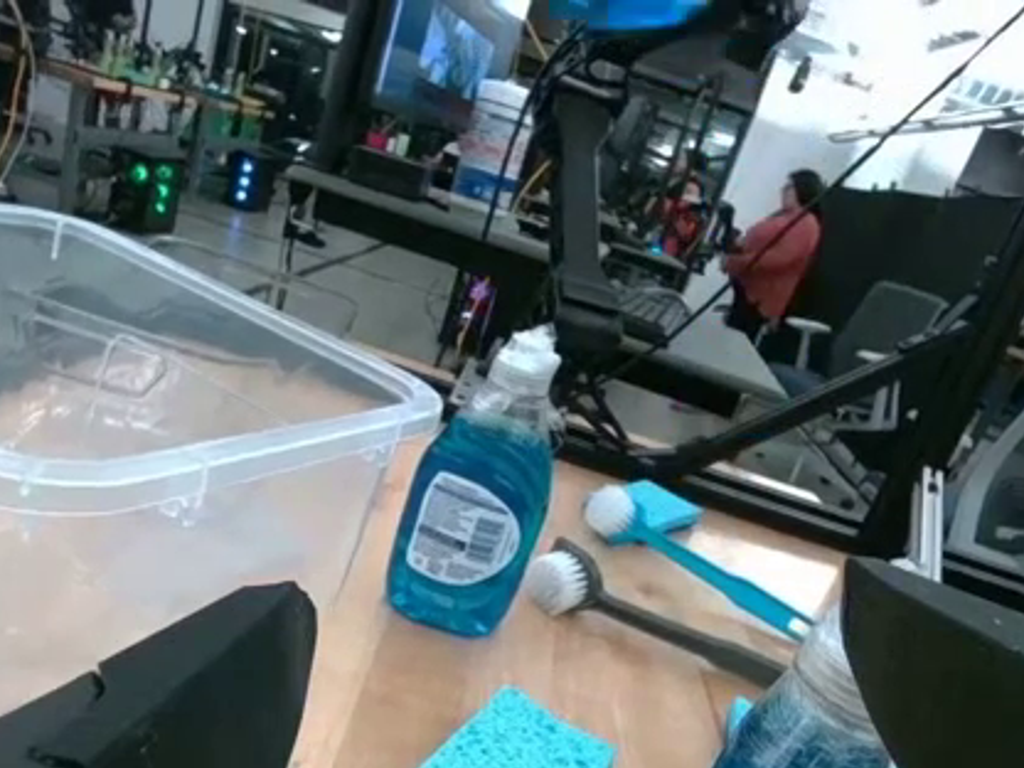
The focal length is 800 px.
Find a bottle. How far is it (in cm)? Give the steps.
Position in the image: (476, 508)
Edge pixels: (433, 624), (541, 328)
Size in the image = √((541 - 433)² + (624 - 328)²) = 315 px
Physical size ≈ 16.6 cm
Distance = focal length × physical size / size in the image = 800 × 16.6 / 315 = 42.2 cm
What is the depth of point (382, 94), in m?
1.211
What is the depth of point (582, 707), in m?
0.407
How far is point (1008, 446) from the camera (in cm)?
259.7
